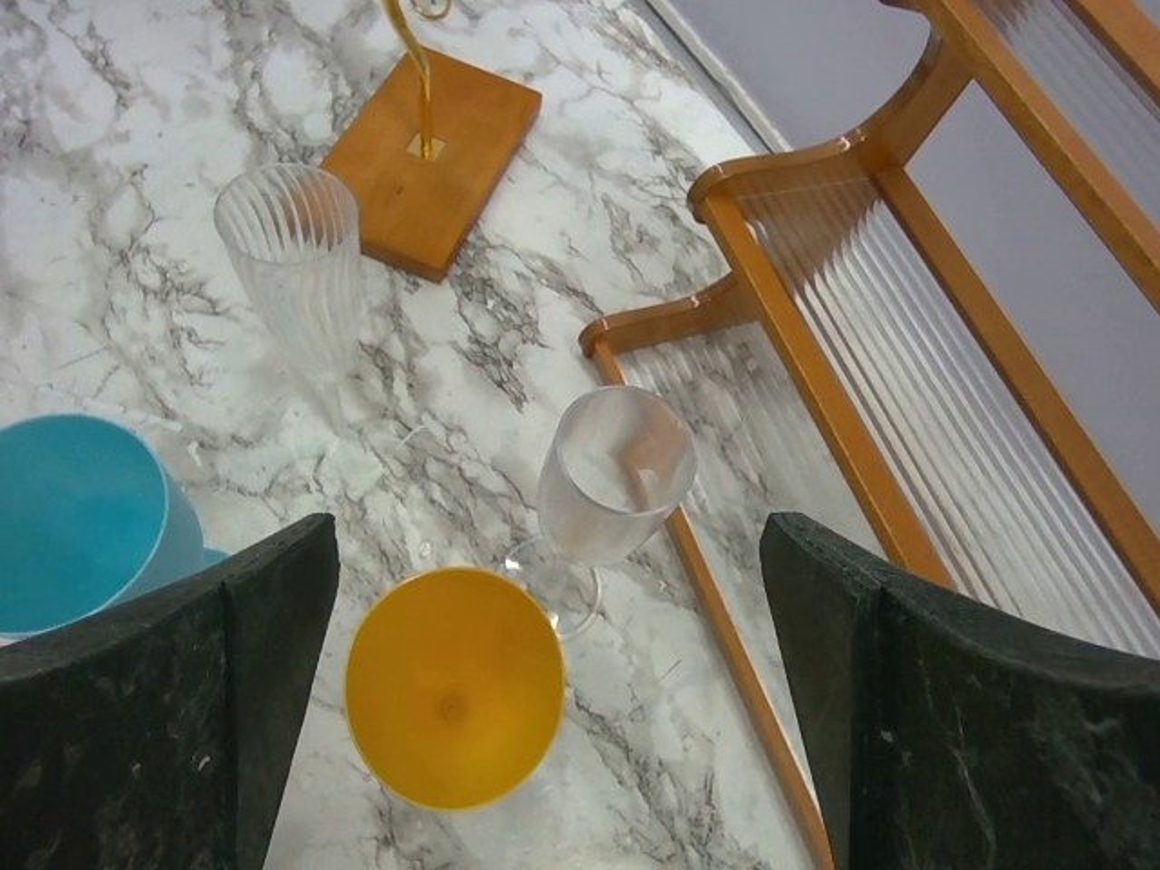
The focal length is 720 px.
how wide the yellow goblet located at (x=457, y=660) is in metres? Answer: 0.079
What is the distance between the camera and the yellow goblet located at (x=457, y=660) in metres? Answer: 0.345
